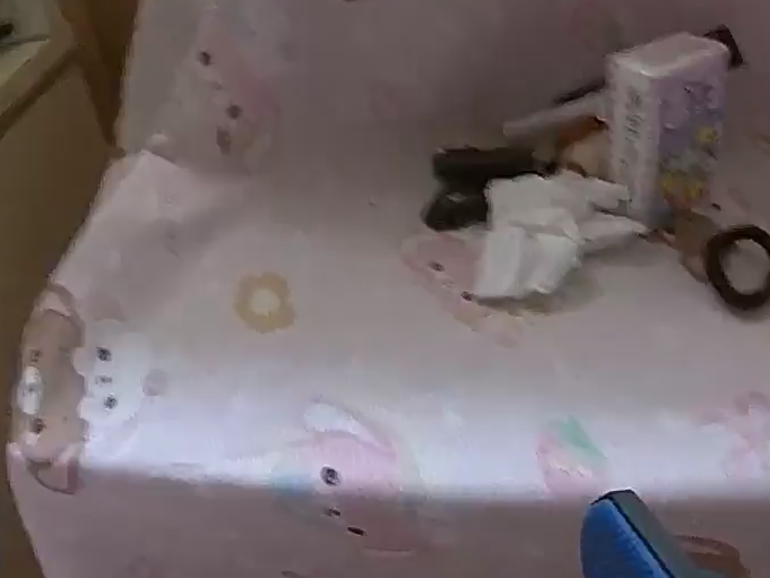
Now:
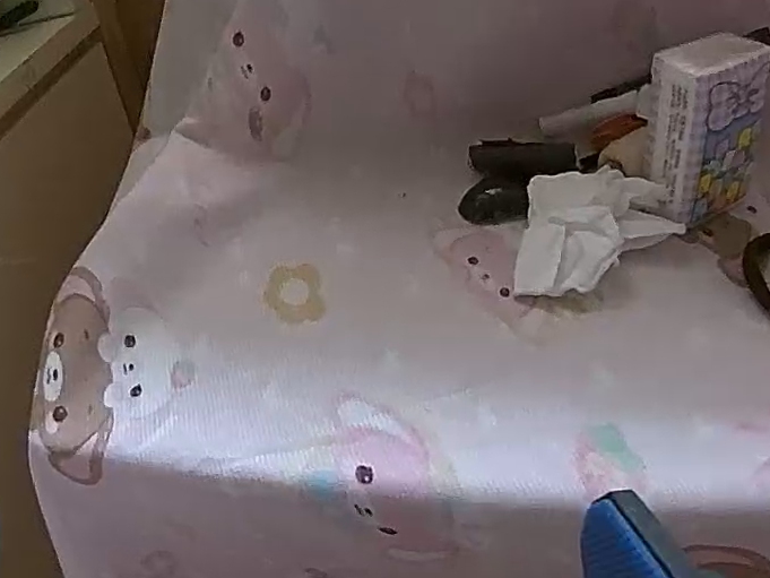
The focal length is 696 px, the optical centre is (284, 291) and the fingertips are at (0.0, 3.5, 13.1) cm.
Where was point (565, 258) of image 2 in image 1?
[525, 260]
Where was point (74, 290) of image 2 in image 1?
[48, 305]
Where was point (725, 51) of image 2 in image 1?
[679, 51]
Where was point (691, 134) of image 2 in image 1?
[647, 134]
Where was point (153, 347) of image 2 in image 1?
[126, 359]
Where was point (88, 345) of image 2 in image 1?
[64, 359]
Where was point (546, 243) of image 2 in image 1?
[507, 246]
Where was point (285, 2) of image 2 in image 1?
[250, 19]
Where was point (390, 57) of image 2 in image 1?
[355, 68]
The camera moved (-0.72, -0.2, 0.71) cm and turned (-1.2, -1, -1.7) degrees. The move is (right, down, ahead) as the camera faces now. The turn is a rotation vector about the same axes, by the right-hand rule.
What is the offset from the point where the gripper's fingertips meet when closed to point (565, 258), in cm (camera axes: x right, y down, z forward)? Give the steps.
In image 1: (525, 260)
Lens distortion: too large to triangulate
Estimated depth: about 24.3 cm
Right of the camera: about 10.4 cm
Down from the camera: about -1.2 cm
Offset = (right, down, depth) - fingertips = (10.4, -1.2, 24.3) - (0.0, 3.5, 13.1) = (10.4, -4.7, 11.2) cm
Between the fingers? no
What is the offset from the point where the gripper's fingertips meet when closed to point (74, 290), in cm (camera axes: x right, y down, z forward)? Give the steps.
In image 1: (48, 305)
Lens distortion: too large to triangulate
Estimated depth: about 27.1 cm
Right of the camera: about -8.5 cm
Down from the camera: about 0.0 cm
Offset = (right, down, depth) - fingertips = (-8.5, 0.0, 27.1) - (0.0, 3.5, 13.1) = (-8.5, -3.5, 14.0) cm
Between the fingers? no
